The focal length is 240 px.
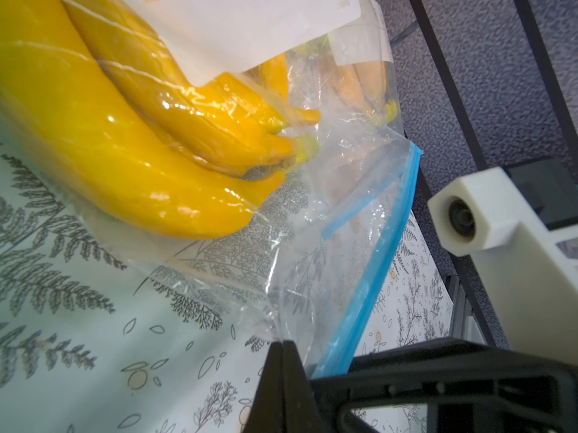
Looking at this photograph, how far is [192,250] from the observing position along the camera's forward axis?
0.136m

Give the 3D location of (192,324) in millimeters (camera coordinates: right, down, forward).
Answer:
(-51, 53, 126)

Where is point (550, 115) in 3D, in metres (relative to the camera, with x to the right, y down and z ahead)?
(0.341, -0.125, 0.332)

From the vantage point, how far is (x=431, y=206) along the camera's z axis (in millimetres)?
128

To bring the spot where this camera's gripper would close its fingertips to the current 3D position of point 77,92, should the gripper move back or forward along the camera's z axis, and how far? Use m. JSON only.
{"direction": "back", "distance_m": 0.020}

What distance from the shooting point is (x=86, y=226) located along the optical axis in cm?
10.5

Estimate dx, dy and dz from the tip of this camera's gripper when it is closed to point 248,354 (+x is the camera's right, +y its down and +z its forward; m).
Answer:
(-0.020, 0.027, 0.048)

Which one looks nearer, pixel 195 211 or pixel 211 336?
pixel 195 211

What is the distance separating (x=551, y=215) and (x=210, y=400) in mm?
170

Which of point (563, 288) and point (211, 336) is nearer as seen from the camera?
point (563, 288)

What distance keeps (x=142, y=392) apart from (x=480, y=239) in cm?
15.7

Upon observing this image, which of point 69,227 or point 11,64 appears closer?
point 11,64

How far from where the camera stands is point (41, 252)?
0.093 m

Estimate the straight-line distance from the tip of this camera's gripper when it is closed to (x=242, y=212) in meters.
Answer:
0.058

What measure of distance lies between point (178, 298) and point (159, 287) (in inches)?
0.45

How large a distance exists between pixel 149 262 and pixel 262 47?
10.7 cm

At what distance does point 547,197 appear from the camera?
10.3 cm

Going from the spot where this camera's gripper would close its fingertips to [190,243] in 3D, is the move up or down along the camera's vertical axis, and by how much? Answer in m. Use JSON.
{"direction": "up", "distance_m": 0.035}

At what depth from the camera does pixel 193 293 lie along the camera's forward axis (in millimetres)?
131

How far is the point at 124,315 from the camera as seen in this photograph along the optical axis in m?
0.107

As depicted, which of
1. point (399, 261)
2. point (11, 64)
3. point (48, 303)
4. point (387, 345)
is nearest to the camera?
point (11, 64)

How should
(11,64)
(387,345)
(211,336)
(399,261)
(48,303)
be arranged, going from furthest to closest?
(399,261) > (387,345) > (211,336) > (48,303) > (11,64)

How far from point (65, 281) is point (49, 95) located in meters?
0.067

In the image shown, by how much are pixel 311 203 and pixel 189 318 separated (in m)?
0.135

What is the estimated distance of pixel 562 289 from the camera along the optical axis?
92 millimetres

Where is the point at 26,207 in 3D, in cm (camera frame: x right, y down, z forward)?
(-10.5, -0.3, 9.3)

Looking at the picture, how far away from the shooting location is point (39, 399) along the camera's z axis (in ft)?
0.276
